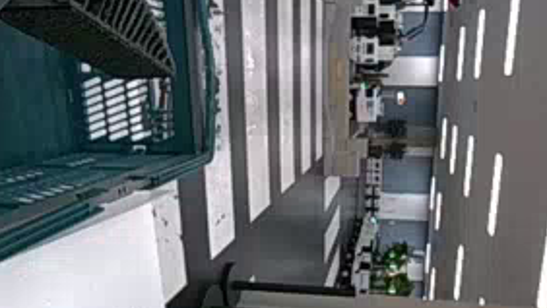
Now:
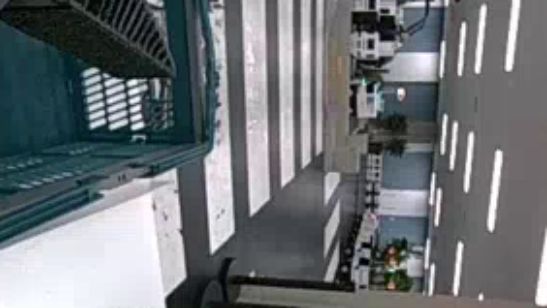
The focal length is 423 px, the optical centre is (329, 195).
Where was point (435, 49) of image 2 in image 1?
[434, 53]
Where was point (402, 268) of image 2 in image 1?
[402, 272]
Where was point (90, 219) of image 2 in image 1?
[90, 230]
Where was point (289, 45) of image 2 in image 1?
[289, 50]
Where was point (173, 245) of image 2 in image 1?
[173, 251]
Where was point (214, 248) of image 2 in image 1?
[214, 254]
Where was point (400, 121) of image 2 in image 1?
[400, 125]
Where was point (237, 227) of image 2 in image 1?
[237, 232]
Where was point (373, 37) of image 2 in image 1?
[372, 42]
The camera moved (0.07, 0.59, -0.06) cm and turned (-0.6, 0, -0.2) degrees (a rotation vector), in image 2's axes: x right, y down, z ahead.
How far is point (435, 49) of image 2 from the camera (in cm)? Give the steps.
Same point in image 1: (434, 53)
Lens distortion: small
Without the rotation = (434, 53) rotated by (0.6, 0, 0.2) degrees = (435, 48)
Disparity in y = 48 - 49 = -1 px, too small to triangulate
Depth: about 1100.1 cm
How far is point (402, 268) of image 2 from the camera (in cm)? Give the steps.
Same point in image 1: (402, 272)
Lens distortion: small
Without the rotation = (402, 272) rotated by (0.6, 0, 0.2) degrees = (402, 268)
Disparity in x = 402 - 402 = 0 px, too small to triangulate
Depth: about 1086.6 cm
